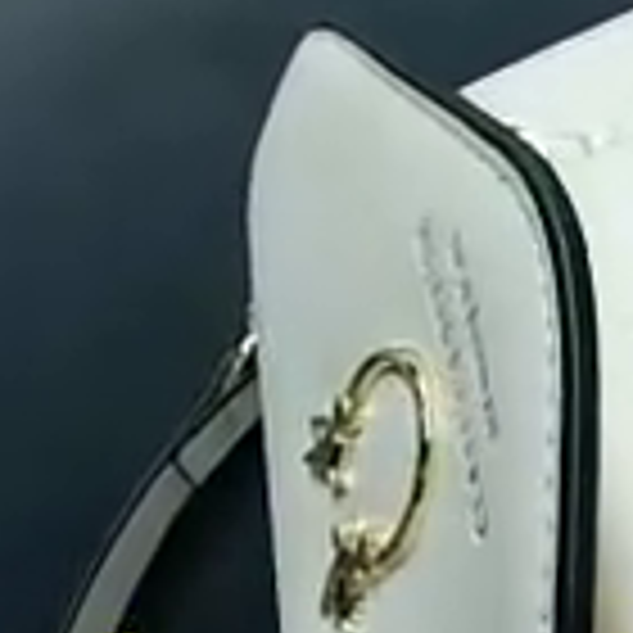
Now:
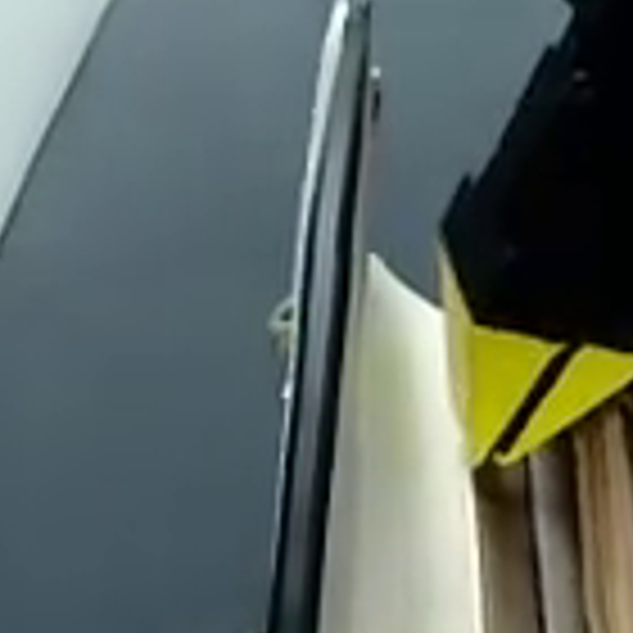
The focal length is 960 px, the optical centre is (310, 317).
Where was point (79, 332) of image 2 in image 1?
out of view
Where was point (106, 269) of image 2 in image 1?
[25, 118]
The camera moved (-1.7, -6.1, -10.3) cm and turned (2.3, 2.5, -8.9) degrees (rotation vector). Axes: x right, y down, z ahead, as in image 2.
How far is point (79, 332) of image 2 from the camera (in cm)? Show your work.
In image 1: out of view, so can't triangulate
Depth by eye ≈ 45.4 cm
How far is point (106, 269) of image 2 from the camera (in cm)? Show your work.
In image 1: (25, 118)
Lens distortion: too large to triangulate
Depth by eye ≈ 48.2 cm
